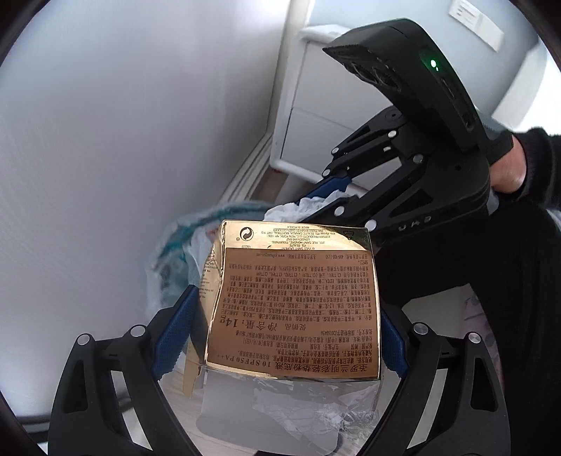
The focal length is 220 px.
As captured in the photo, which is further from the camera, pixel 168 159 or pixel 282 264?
pixel 168 159

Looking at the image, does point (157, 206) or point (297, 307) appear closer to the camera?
point (297, 307)

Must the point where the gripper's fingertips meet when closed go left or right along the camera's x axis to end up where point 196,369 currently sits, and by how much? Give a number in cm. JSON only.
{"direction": "left", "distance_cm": 3.9}

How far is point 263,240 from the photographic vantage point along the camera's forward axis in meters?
0.10

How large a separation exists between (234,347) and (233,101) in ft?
1.35

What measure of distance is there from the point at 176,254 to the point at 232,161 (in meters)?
0.29

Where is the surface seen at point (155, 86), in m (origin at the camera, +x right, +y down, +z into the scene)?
(-0.140, -0.165, 0.174)

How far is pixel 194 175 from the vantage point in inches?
13.85

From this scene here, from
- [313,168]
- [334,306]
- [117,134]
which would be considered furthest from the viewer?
[313,168]

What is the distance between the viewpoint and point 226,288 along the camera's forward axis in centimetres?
9.2

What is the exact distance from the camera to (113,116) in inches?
5.68

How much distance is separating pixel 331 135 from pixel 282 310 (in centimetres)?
32.2

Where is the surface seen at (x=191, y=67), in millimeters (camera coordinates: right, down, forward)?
(-114, -216, 208)

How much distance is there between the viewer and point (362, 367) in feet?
0.22

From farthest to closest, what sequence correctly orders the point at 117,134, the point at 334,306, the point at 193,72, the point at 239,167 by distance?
the point at 239,167 → the point at 193,72 → the point at 117,134 → the point at 334,306

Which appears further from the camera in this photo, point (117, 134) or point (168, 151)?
point (168, 151)

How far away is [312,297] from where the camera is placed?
8.5cm

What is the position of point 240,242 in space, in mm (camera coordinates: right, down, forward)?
(-18, 5, 102)

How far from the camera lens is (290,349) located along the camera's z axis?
75mm

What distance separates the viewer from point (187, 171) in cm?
32.5

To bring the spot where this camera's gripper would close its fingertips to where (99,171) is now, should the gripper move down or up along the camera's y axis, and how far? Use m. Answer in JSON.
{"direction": "up", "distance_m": 0.096}

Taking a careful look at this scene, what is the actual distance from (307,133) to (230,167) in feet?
0.71

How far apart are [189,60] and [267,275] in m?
0.28

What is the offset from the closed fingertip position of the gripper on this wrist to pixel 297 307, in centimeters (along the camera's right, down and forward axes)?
(0.8, -0.4, -4.6)

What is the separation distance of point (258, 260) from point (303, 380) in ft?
0.18

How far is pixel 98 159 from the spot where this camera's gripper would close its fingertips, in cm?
21.0

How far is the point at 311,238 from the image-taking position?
99 mm
